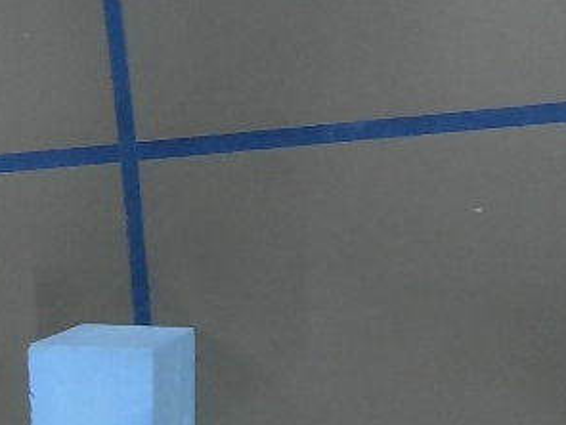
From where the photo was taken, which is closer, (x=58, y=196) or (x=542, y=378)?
(x=542, y=378)

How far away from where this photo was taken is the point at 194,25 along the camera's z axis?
0.462m

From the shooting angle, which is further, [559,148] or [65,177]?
[65,177]

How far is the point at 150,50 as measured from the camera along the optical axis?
467 mm

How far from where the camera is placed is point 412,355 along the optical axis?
0.444m

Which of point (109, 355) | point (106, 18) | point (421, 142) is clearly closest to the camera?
point (109, 355)

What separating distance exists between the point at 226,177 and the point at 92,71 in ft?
0.303

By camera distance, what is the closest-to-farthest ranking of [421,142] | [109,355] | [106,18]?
[109,355], [421,142], [106,18]

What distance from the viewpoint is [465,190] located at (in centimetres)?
43.5

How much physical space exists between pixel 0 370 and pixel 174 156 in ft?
0.496

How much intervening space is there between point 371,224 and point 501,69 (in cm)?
10.1

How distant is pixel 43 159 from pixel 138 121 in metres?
0.057

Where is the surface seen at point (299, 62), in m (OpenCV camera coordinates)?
(0.008, -0.077, 0.451)

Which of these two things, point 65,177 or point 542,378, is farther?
point 65,177

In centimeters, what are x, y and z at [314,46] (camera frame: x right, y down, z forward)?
(1.6, -8.5, 44.9)

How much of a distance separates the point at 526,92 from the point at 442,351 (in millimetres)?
135

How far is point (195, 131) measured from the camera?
464mm

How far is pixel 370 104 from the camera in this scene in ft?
1.456

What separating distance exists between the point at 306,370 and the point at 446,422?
0.246 ft

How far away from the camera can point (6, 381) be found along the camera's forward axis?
0.491 m

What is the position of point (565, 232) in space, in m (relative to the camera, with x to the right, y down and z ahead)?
(0.138, 0.010, 0.426)

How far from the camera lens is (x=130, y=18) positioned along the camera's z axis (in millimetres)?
469

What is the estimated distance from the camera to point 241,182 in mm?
460
